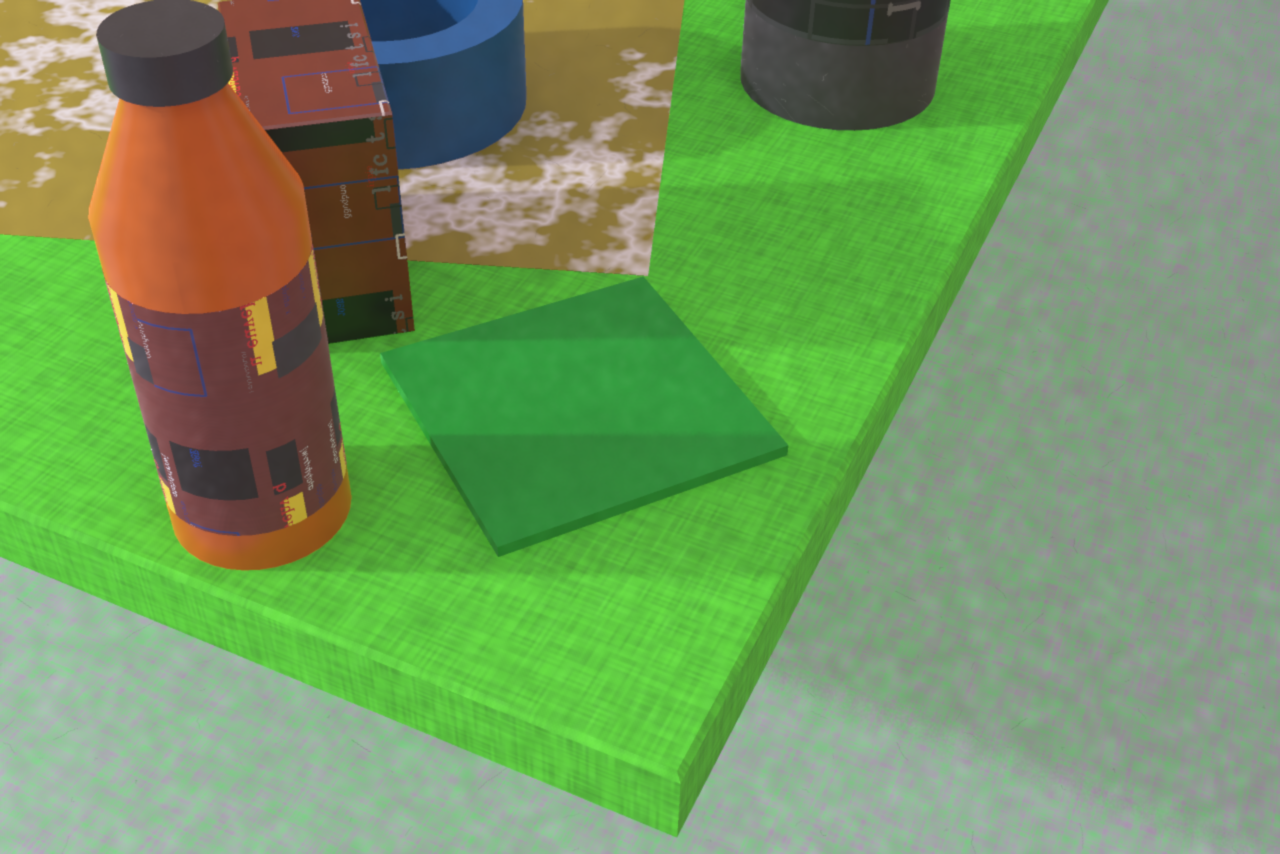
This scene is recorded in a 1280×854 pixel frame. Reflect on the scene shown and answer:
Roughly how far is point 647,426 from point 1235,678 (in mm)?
872

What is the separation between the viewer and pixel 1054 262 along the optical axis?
161.6 cm

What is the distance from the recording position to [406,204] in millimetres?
594

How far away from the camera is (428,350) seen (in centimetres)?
52.0

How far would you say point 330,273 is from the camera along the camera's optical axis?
508 mm

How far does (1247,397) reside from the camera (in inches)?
57.27

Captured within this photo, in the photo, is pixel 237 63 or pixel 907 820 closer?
pixel 237 63

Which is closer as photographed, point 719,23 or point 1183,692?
point 719,23

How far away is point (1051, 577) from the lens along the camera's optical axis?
4.178 feet

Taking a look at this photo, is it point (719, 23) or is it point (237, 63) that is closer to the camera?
point (237, 63)

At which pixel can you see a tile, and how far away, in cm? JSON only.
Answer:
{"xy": [577, 412], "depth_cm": 49.7}

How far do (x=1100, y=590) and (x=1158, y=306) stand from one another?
0.43 metres

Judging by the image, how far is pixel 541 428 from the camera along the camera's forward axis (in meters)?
0.49

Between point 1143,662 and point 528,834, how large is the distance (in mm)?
514

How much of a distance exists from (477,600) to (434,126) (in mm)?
241

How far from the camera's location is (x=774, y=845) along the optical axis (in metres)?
1.07

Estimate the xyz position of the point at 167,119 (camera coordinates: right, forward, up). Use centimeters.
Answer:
(-11.4, 36.2, 7.4)

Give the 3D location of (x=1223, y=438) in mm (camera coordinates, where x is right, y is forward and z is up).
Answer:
(551, 1410, -11)
